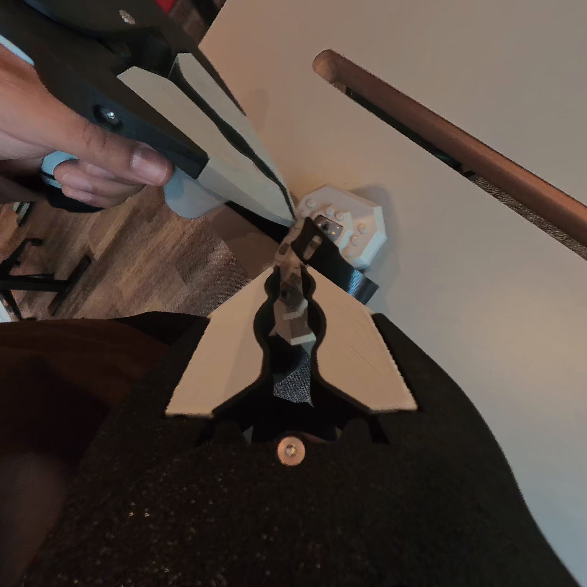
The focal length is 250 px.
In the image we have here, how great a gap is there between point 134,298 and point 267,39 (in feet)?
5.089

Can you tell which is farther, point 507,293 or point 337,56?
point 337,56

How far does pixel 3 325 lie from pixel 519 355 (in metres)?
0.373

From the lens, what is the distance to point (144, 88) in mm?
100

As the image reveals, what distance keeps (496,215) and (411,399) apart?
14.3cm

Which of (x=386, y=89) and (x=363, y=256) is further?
(x=386, y=89)

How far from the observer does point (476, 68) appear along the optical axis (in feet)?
0.521

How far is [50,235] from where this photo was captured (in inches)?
76.48

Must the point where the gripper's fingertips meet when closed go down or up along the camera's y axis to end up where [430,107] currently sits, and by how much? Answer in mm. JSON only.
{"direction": "up", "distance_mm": 113}

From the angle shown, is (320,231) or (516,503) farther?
(320,231)

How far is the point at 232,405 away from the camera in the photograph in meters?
0.064

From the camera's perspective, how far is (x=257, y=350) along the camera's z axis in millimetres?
80

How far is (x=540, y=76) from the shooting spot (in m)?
0.144

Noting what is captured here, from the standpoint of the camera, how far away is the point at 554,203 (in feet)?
0.454

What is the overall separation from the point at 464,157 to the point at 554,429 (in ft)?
0.541

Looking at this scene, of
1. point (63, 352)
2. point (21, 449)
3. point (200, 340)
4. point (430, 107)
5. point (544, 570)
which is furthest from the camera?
point (63, 352)

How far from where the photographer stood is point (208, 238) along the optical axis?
1.253 meters

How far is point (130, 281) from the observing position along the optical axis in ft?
4.875

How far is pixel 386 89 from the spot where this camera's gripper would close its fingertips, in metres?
0.157

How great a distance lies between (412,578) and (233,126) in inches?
6.83

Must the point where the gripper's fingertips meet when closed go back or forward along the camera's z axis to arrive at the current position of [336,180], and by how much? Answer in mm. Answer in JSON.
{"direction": "forward", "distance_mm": 40}

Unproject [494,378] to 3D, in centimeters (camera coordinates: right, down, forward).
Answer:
(11.5, 4.9, 14.1)

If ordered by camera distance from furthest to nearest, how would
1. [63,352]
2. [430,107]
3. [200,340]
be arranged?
1. [63,352]
2. [430,107]
3. [200,340]

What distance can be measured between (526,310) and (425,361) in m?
0.108

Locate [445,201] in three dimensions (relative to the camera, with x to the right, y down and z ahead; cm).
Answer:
(9.9, -6.0, 16.0)

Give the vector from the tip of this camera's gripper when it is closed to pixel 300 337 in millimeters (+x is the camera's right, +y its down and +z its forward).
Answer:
(5, 42, 8)

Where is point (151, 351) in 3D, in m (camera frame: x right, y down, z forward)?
(-0.139, 0.056, 0.240)
